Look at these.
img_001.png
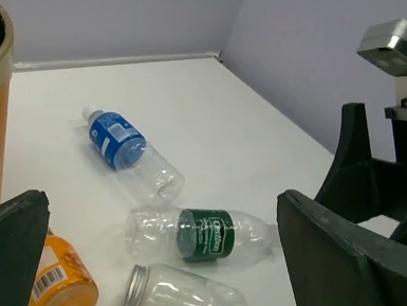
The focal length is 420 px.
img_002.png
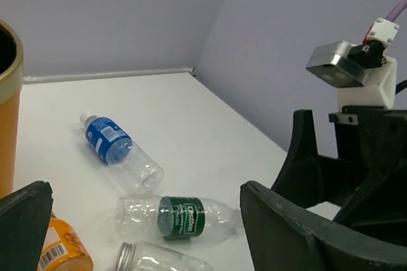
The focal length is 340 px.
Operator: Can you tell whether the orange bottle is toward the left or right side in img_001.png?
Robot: Left.
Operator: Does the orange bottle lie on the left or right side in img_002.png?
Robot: Left.
